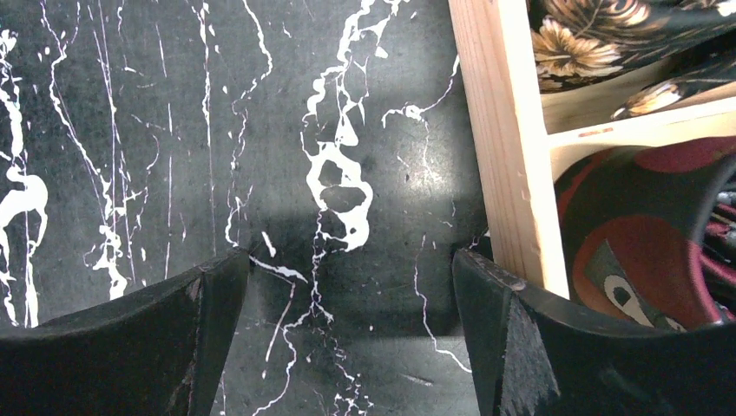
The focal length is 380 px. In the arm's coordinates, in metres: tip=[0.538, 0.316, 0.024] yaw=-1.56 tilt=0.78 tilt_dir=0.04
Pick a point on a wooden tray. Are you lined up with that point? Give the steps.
Wooden tray: at (535, 130)
Going straight down, the gripper lands at: (349, 254)
Offset right in the picture: about 0.054 m
Offset up in the picture: about 0.043 m
Picture right, in the arm's axes = (cos(yaw), sin(yaw)) = (cos(-1.56), sin(-1.56)) = (0.011, -1.000)
Picture up, in the arm's axes = (-sin(yaw), cos(yaw)) = (1.000, 0.011)
Move = offset right * picture right + offset up * picture up = 0.054 * (0.011, -1.000) + 0.043 * (1.000, 0.011) = (0.044, -0.054) m
Target = tip + move = (0.538, 0.316) + (0.044, -0.054) = (0.582, 0.262) m
Distance to move = sqrt(0.044^2 + (-0.054)^2) = 0.070 m
Lined up (within 0.02 m)? 0.070 >= 0.02, so no
